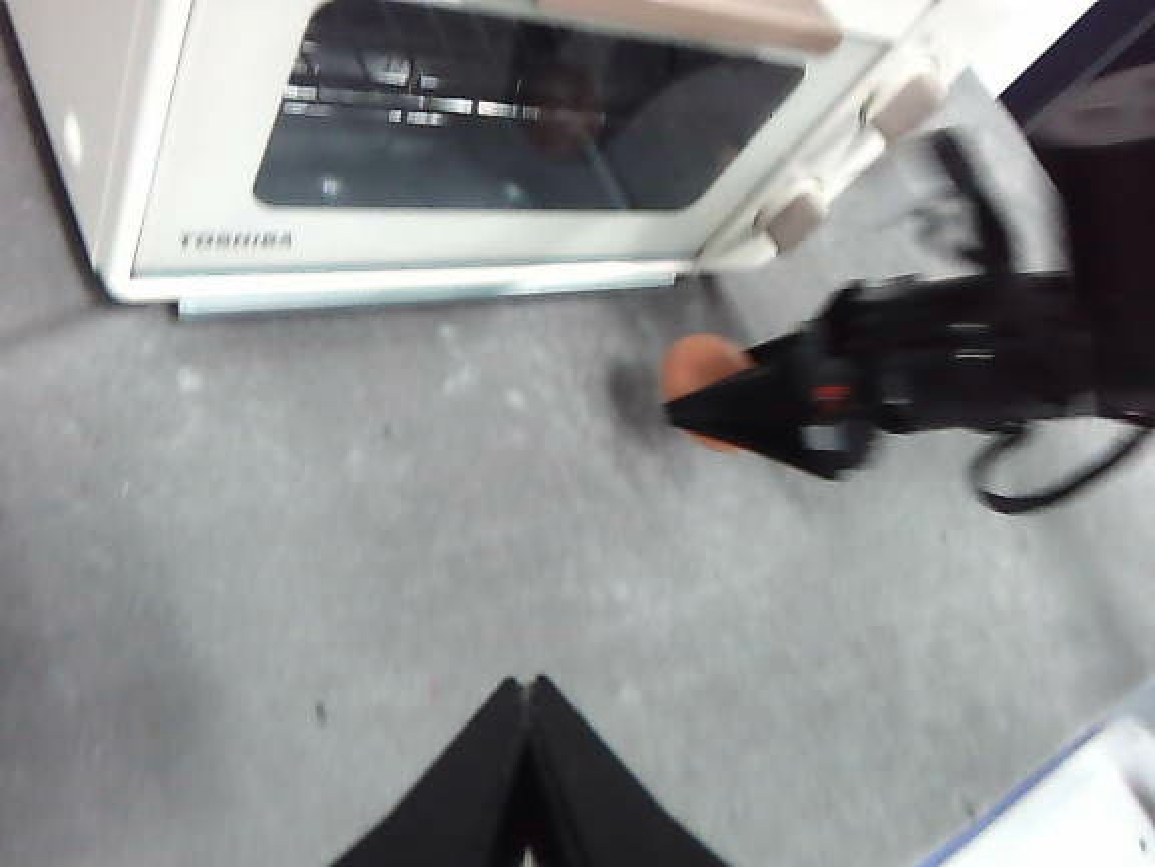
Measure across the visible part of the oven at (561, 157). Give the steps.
Actual span ~ 37.5 cm
Edges: (55, 157), (873, 157)
Span in pixels = 873 - 55 = 818 px
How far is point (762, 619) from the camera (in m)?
0.444
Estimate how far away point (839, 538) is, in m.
0.500
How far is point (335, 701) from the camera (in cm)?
32.3
